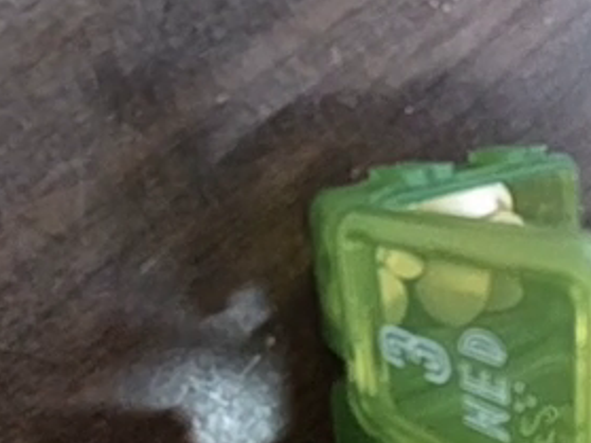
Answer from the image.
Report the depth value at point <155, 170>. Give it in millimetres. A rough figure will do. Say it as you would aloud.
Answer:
ninety-seven millimetres
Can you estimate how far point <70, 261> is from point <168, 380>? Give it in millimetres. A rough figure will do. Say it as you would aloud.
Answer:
twenty-two millimetres
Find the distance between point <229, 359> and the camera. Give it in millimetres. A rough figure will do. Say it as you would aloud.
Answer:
one hundred four millimetres
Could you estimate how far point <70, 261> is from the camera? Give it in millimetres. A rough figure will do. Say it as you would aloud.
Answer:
ninety-three millimetres
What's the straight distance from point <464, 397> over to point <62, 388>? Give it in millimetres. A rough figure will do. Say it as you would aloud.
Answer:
fifty-four millimetres
